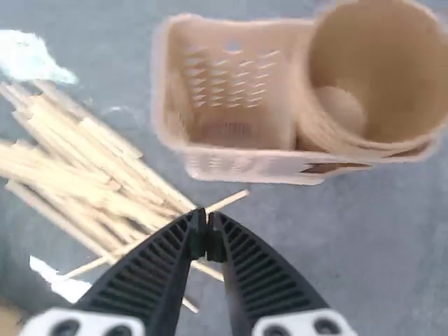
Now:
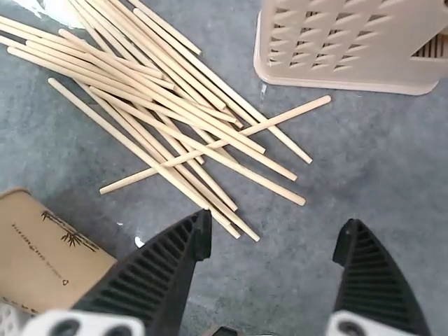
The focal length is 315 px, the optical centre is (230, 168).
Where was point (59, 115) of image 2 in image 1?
[16, 216]
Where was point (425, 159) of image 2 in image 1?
[322, 234]
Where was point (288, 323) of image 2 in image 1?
out of view
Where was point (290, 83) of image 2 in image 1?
[217, 178]
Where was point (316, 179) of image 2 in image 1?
hidden
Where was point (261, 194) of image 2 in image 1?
[197, 273]
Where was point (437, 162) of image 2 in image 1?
[331, 235]
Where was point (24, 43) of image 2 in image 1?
out of view
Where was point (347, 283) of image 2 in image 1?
on the gripper
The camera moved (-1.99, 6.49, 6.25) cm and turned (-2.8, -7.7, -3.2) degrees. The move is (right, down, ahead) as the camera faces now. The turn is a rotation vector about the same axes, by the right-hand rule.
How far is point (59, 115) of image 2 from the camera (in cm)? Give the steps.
Same point in image 1: (16, 216)
Lens distortion: small
With the camera's turn undone = (16, 216) rotated by (2.8, 7.7, 3.2) degrees = (72, 187)
Shift in y = 187 − 115 = 72 px
Pixels from centre = 187 − 168 = 19 px
Depth = (focal length × move down − pixels from centre × move ahead) / shift = (315 × 6.49 − 19 × 6.25) / 72 = (2044.35 − 118.75) / 72 = 1925.6 / 72 = 26.7 cm
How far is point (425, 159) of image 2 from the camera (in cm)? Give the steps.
Same point in image 1: (322, 234)
Lens distortion: small
With the camera's turn undone = (322, 234) rotated by (2.8, 7.7, 3.2) degrees = (365, 227)
Shift in y = 227 − 159 = 68 px
Pixels from centre = 227 − 168 = 59 px
Depth = (focal length × move down − pixels from centre × move ahead) / shift = (315 × 6.49 − 59 × 6.25) / 68 = (2044.35 − 368.75) / 68 = 1675.6 / 68 = 24.6 cm
